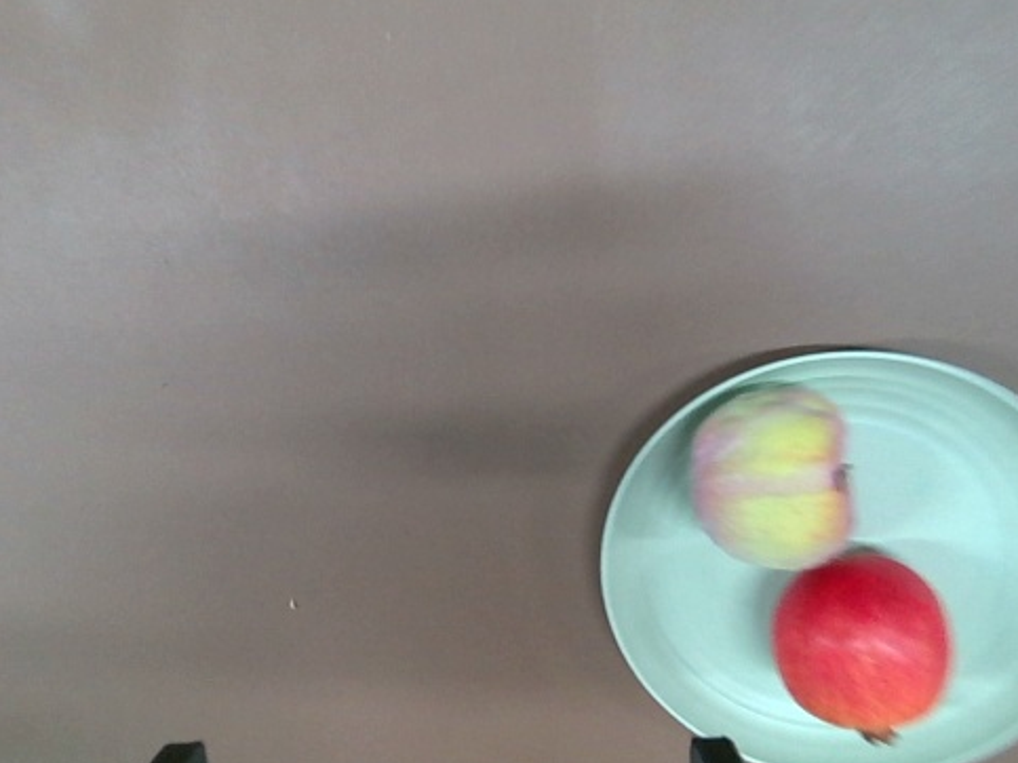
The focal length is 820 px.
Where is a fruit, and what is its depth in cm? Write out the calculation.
Location: (863, 627)
Edges: (828, 720), (897, 561)
Size in the image = √((897 − 828)² + (720 − 561)²) = 173 px
Real size ≈ 7.8 cm
Distance = focal length × real size ÷ size in the image = 820 × 7.8 ÷ 173 = 37.0 cm
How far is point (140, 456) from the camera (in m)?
0.49
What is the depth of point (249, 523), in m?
0.49
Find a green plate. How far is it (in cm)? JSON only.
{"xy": [970, 485], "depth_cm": 36.7}
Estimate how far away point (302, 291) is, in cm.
43.1
